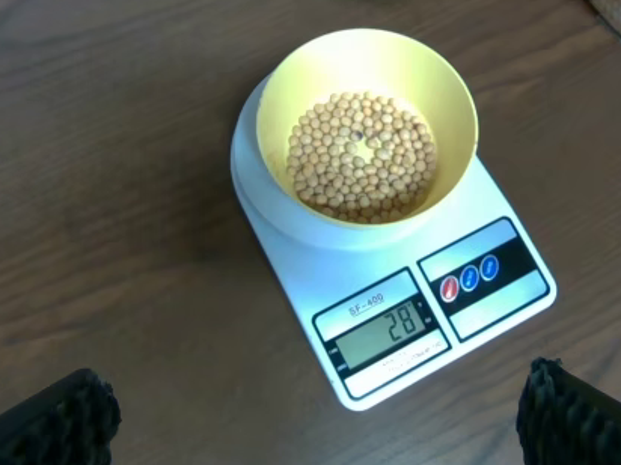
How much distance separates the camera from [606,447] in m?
0.072

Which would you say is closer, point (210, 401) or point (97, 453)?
point (97, 453)

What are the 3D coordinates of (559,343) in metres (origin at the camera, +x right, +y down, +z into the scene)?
(0.157, 0.070, 0.305)

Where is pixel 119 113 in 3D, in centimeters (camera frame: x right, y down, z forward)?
(-14.1, -8.8, 36.2)

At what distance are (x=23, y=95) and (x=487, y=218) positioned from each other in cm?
34.7

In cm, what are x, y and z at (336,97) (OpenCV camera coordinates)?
(1.7, -8.6, 30.8)

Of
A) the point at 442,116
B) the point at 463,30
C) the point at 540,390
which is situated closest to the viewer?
the point at 540,390

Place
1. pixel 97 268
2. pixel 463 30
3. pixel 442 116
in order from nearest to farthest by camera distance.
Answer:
pixel 442 116
pixel 97 268
pixel 463 30

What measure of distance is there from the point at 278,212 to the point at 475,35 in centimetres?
22.6

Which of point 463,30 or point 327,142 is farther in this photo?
point 463,30

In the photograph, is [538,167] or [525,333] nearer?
[525,333]

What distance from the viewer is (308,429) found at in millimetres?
293

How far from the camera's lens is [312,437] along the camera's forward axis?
292mm

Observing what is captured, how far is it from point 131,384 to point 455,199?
233 millimetres

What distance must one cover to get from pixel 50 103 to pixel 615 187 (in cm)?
41.4

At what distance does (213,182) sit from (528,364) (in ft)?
0.781

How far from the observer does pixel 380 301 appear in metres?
0.295

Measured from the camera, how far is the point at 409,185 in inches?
11.29

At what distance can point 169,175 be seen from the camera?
1.133 feet

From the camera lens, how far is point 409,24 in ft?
1.248

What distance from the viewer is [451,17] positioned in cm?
38.2

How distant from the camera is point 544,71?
14.37 inches

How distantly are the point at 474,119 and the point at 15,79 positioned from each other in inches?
13.27
